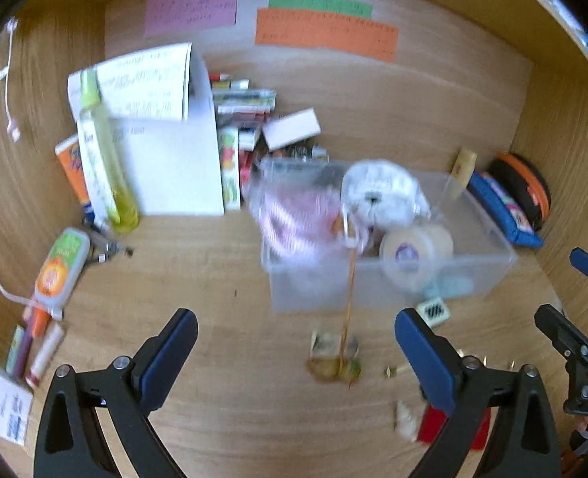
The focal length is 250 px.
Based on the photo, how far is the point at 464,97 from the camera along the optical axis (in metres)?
0.303

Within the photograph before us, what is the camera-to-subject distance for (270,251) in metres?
0.171

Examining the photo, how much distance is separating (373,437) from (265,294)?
164 mm

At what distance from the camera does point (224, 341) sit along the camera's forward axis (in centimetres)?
19.2

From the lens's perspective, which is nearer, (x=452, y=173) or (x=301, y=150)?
(x=301, y=150)

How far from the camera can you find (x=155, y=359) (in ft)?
0.222

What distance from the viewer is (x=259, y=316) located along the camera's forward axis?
0.213 m

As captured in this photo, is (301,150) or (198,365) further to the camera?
(301,150)

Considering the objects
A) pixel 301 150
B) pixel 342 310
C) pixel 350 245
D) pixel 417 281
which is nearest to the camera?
pixel 350 245

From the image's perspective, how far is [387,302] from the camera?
21.9 cm

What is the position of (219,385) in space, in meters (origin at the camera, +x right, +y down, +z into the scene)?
(-0.059, 0.115, 0.162)

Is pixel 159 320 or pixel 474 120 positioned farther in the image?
pixel 474 120

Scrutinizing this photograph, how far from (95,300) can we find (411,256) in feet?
1.100

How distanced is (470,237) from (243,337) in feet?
0.960

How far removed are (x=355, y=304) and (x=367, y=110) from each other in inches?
11.84

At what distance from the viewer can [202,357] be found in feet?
0.583

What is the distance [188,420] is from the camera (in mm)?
136

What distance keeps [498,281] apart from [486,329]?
0.189 feet

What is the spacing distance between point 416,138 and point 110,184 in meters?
0.473

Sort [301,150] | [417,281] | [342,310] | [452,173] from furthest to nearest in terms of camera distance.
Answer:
[452,173] → [301,150] → [342,310] → [417,281]

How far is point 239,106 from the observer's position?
242 mm

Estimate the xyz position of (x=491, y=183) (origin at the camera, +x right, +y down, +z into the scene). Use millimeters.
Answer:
(353, -101, 327)

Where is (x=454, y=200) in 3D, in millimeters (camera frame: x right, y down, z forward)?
(225, -54, 289)
